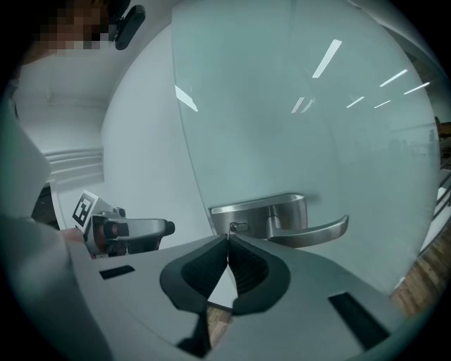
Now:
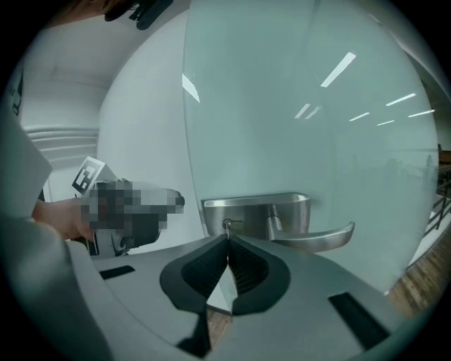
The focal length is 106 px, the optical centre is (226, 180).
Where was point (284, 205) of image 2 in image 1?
[283, 205]
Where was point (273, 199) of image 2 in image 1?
[273, 200]
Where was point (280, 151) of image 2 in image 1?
[277, 154]
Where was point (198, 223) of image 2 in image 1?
[208, 228]
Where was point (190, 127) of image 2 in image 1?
[190, 141]
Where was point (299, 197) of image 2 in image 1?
[296, 196]
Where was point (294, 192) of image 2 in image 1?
[292, 192]
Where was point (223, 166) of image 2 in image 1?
[225, 173]
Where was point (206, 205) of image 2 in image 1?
[213, 212]
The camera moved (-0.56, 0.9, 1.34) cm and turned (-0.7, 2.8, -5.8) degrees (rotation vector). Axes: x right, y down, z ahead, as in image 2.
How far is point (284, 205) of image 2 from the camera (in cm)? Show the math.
Same point in image 1: (283, 205)
Lens distortion: too large to triangulate
Depth ≈ 14.6 cm
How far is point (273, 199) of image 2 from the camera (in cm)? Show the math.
Same point in image 1: (273, 200)
Lens distortion: small
Without the rotation = (273, 200) rotated by (0.7, -2.8, 5.8) degrees = (265, 203)
Disparity in x = 265 − 273 = -8 px, too small to triangulate
Depth ≈ 15.4 cm
